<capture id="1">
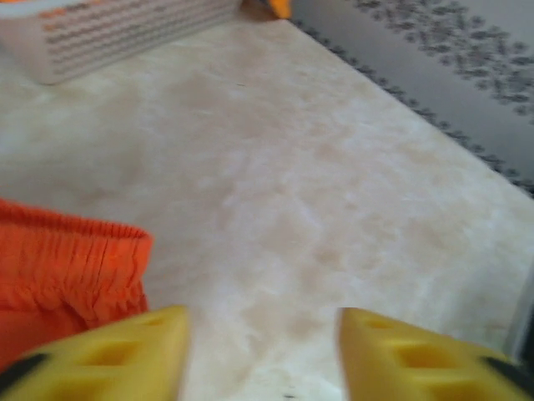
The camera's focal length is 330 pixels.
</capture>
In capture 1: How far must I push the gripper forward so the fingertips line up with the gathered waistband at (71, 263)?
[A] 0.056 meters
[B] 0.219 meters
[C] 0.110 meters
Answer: C
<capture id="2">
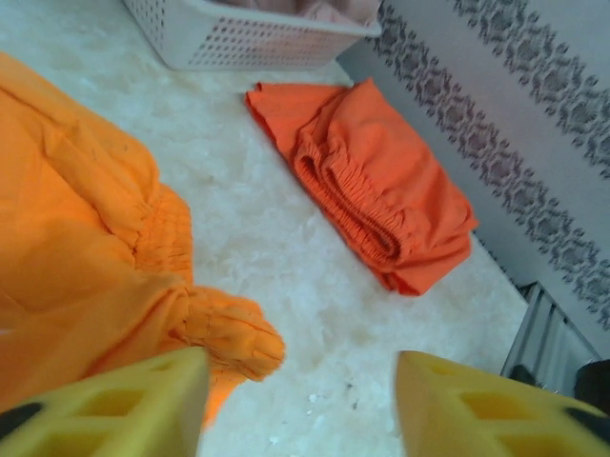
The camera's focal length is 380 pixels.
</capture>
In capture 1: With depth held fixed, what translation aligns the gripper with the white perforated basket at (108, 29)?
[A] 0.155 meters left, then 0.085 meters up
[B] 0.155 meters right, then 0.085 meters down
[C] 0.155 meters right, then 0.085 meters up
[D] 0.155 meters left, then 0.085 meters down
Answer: A
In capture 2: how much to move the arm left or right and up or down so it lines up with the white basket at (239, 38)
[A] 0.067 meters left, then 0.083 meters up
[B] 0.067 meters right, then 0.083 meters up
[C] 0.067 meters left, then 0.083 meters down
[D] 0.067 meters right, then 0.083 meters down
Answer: A
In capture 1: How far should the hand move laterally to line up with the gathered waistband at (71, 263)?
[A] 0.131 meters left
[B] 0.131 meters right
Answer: A
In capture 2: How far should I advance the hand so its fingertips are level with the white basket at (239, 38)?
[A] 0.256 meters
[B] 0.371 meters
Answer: B
